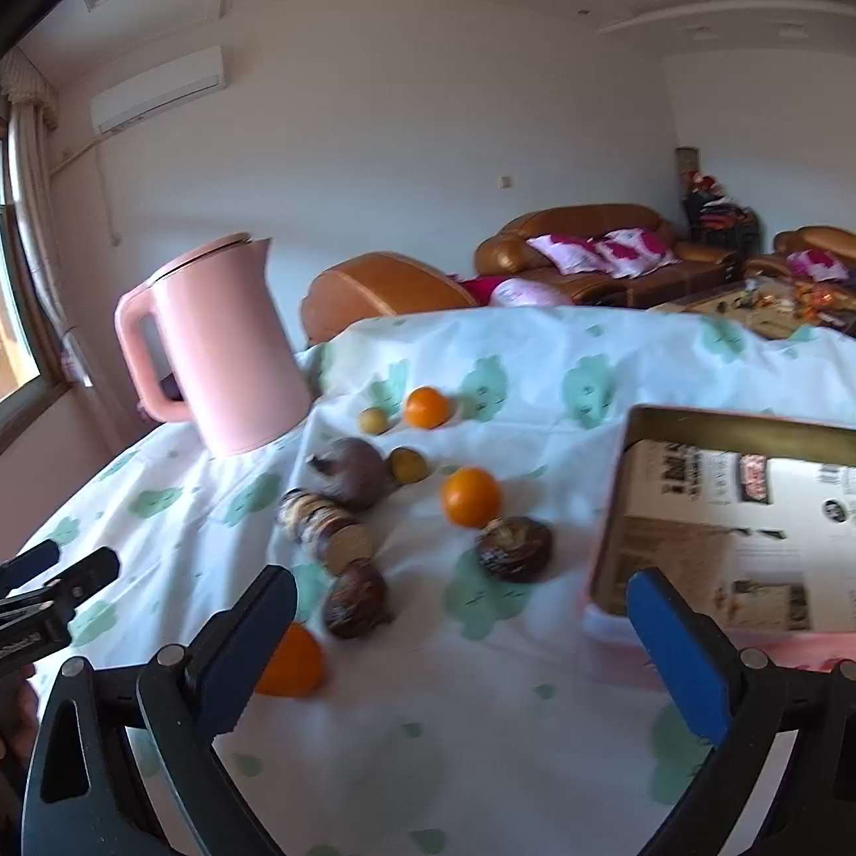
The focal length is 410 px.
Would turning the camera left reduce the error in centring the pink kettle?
Yes
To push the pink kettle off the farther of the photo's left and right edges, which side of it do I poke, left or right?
Left
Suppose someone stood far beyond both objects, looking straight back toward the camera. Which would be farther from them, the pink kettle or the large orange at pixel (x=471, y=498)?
The large orange
